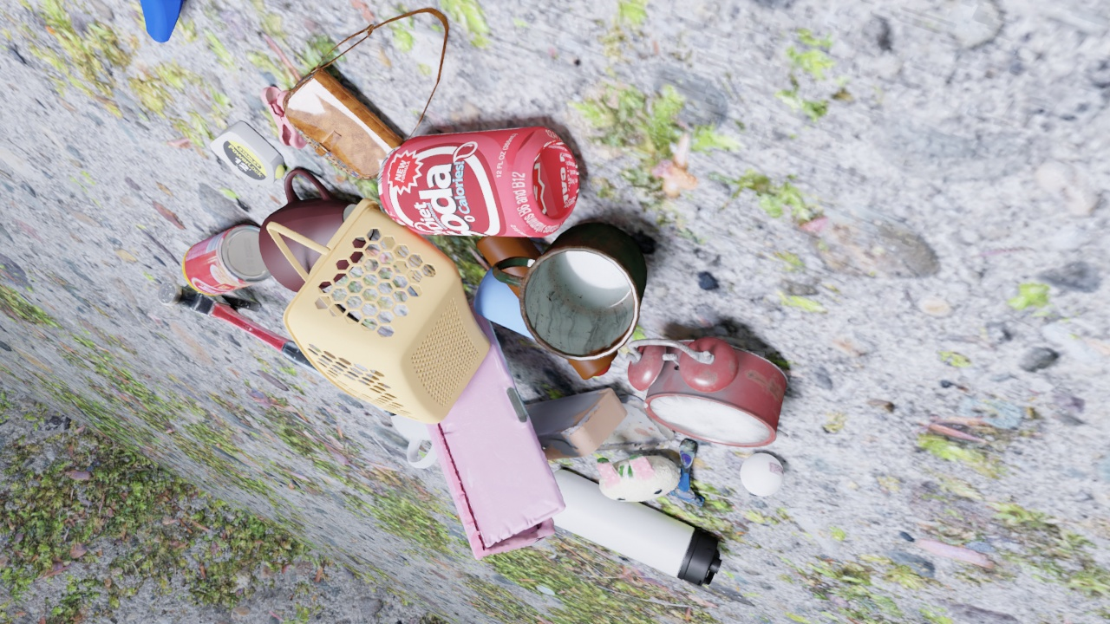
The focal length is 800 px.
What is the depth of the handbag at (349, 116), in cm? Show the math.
Opposite edges: (447, 18), (316, 149)
Real size ≈ 13.7 cm
Size in the image = √((447 - 316)² + (149 - 18)²) = 185 px
Distance = focal length × real size / size in the image = 800 × 13.7 / 185 = 59.2 cm
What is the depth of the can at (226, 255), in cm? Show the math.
Opposite edges: (183, 273), (260, 250)
Real size ≈ 9.2 cm
Size in the image = √((260 - 183)² + (273 - 250)²) = 80 px
Distance = focal length × real size / size in the image = 800 × 9.2 / 80 = 92.0 cm
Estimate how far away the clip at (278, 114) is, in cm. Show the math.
Opposite edges: (272, 85), (294, 147)
Real size ≈ 5.6 cm
Size in the image = √((294 - 272)² + (147 - 85)²) = 66 px
Distance = focal length × real size / size in the image = 800 × 5.6 / 66 = 67.9 cm
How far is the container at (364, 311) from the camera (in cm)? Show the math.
Opposite edges: (266, 225), (473, 376)
Real size ≈ 22.2 cm
Size in the image = √((473 - 266)² + (376 - 225)²) = 256 px
Distance = focal length × real size / size in the image = 800 × 22.2 / 256 = 69.4 cm
